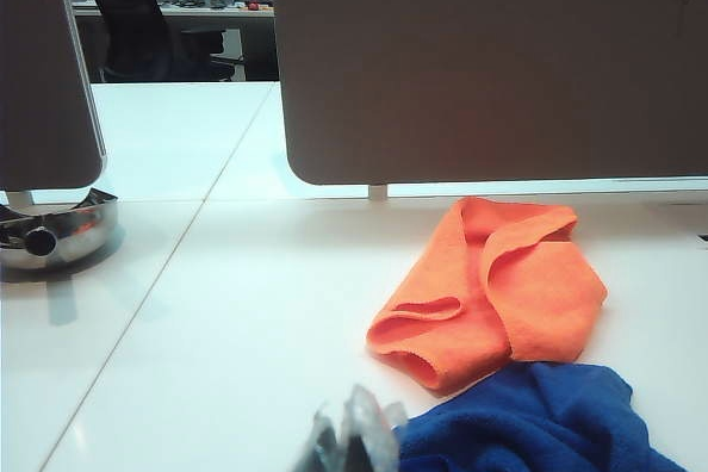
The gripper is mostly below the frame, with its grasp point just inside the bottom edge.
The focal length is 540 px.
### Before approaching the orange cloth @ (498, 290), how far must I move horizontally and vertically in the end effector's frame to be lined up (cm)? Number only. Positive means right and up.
(8.8, -15.6)

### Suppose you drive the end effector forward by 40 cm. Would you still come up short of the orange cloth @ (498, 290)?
No

